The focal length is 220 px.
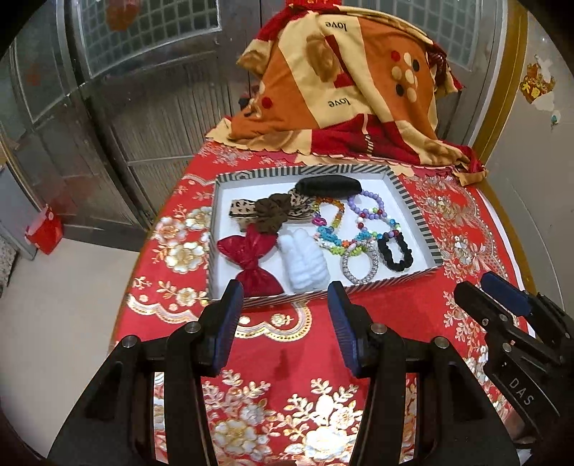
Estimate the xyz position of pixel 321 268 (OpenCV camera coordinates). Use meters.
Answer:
(0.045, 0.040, 0.258)

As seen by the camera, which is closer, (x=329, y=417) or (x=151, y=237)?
(x=329, y=417)

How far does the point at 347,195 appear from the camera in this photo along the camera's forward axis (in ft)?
1.180

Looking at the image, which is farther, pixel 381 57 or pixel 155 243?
pixel 381 57

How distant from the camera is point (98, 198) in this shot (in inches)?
39.69

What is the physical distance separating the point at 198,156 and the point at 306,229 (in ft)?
0.986

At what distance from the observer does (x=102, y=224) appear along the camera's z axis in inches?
48.80

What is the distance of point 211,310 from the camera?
0.092 m

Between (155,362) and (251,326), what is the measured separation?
19.9 cm

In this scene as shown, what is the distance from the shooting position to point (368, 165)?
385 millimetres

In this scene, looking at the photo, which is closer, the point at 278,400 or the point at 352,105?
the point at 278,400

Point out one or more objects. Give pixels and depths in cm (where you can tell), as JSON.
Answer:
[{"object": "red bow", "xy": [251, 260], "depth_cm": 28.3}, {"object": "shallow striped-rim box", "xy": [416, 212], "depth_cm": 32.3}, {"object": "red bag", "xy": [45, 229]}, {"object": "white fluffy scrunchie", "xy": [305, 262], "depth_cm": 26.8}, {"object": "silver bracelet", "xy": [361, 265]}, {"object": "brown scrunchie", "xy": [271, 212], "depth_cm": 30.4}]

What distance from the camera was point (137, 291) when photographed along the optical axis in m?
0.261

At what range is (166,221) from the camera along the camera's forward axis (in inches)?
13.25

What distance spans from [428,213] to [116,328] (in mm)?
569

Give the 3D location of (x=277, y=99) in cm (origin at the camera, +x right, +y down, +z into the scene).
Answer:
(-1.6, -32.2, 45.6)

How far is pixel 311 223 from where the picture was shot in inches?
13.51

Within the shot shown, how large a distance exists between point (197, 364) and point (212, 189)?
37.6 centimetres
